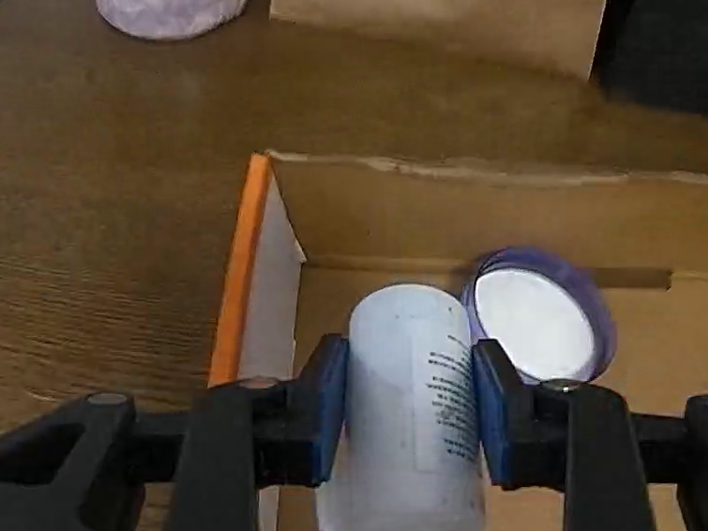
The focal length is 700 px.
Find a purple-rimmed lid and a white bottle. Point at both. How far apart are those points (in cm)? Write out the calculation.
Purple-rimmed lid: at (544, 307), depth ~ 29.8 cm
White bottle: at (403, 484), depth ~ 11.3 cm
Difference across the image ~ 5.9 cm
Depth difference = 29.8 - 11.3 = 18.5 cm
Straight-line distance = sqrt(difference across the image**2 + depth difference**2) = sqrt(5.9**2 + 18.5**2) = 19.4 cm
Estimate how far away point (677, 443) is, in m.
0.095
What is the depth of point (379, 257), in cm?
30.9
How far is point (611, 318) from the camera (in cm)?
30.7
